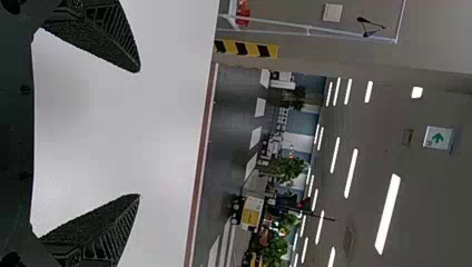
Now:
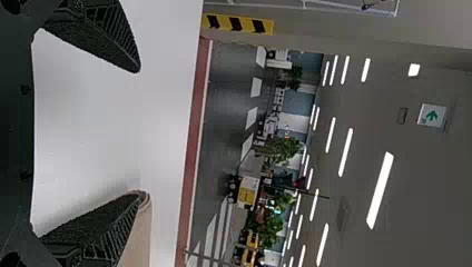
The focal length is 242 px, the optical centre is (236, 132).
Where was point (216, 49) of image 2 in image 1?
[221, 71]
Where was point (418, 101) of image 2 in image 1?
[423, 123]
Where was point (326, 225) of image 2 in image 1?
[333, 248]
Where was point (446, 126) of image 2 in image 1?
[453, 148]
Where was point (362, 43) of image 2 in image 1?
[364, 68]
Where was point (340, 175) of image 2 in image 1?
[345, 196]
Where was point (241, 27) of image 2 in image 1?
[246, 51]
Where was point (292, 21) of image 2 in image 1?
[296, 47]
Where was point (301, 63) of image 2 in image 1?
[304, 84]
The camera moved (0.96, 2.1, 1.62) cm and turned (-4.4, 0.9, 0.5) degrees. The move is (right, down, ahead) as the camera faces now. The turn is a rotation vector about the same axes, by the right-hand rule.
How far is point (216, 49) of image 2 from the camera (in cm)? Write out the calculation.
Match in image 1: (221, 71)
Lens distortion: small
Without the rotation = (221, 71) rotated by (4.4, -0.9, -0.5) degrees = (216, 51)
Parallax in y = 51 - 49 = 2 px, too small to triangulate
Depth by eye ≈ 326.2 cm
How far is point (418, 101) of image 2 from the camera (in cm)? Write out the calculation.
Match in image 1: (423, 123)
Lens distortion: small
Without the rotation = (423, 123) rotated by (4.4, -0.9, -0.5) degrees = (418, 103)
Parallax in y = 103 - 101 = 2 px, too small to triangulate
Depth by eye ≈ 317.3 cm
